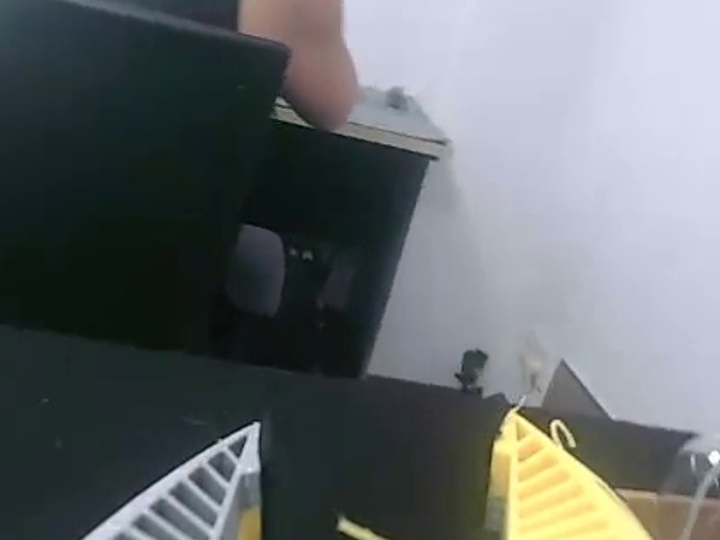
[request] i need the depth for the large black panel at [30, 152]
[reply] 0.7 m
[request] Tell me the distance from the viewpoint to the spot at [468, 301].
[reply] 1.7 m
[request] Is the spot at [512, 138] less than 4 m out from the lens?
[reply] yep
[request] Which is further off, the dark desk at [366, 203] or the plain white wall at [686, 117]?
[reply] the dark desk
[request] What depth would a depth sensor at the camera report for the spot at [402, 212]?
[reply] 1.7 m
